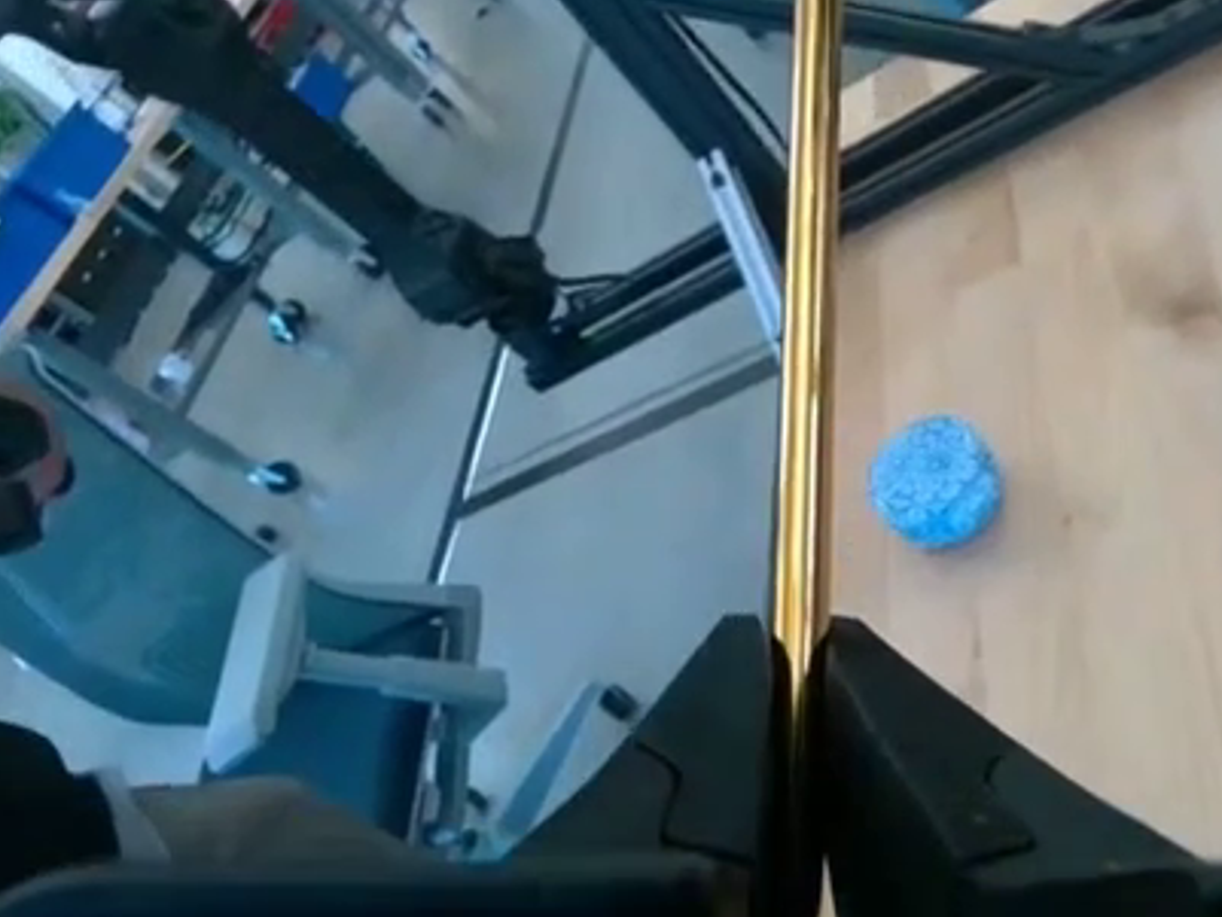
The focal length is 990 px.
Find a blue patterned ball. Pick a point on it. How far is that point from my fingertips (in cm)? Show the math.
Where the fingertips would meet: at (798, 660), depth ≈ 10.9 cm
Blue patterned ball: at (934, 473), depth ≈ 48.6 cm
Forward = object depth - fingertip depth = 48.6 - 10.9 = 37.7 cm
Right of the fingertips ≈ 10.4 cm
Down from the fingertips ≈ -2.7 cm
Straight-line distance = sqrt(forward^2 + right^2 + down^2) = sqrt(37.7^2 + 10.4^2 + (-2.7)^2) = 39.2 cm
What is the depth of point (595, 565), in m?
2.183
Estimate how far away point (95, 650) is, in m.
1.347
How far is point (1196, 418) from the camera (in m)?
0.453
